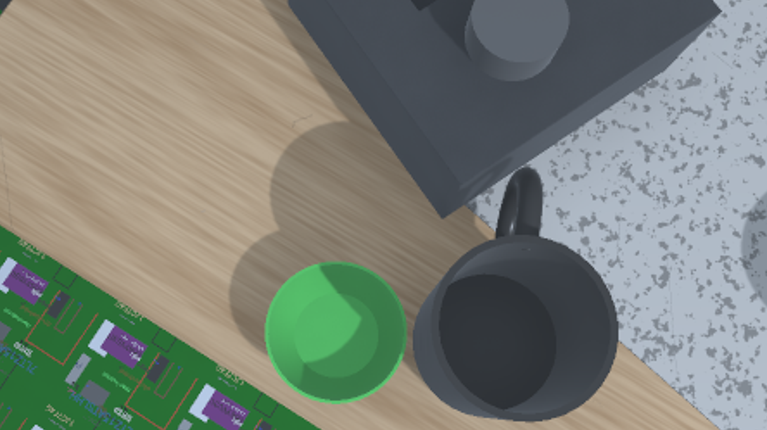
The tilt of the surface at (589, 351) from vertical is 0°.
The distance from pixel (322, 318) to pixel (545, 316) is 104 millimeters.
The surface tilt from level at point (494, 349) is 0°.
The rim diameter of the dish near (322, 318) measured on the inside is 60 millimeters.
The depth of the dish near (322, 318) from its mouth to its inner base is 21 millimeters.
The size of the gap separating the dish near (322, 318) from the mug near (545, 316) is 4 millimeters.
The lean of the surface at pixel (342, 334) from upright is 90°.
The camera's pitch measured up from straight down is 13°.
